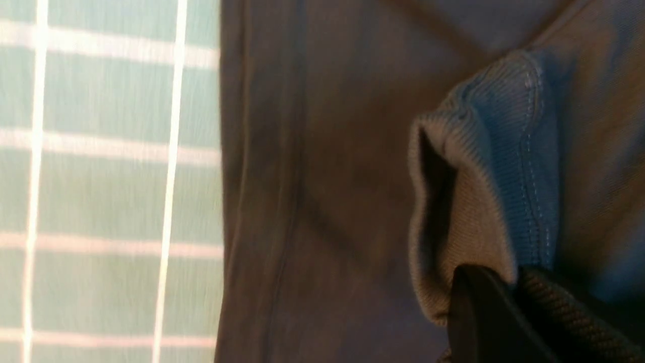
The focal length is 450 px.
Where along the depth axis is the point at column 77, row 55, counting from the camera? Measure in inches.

The depth is 7 inches.

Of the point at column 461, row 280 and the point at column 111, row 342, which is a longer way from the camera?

Farther: the point at column 111, row 342

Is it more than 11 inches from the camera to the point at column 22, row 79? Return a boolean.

false

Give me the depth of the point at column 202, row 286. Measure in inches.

Roughly 7 inches from the viewpoint.

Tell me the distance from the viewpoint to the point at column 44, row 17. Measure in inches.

Approximately 6 inches.

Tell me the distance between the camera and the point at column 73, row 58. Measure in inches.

The point at column 73, row 58 sits about 7 inches away.

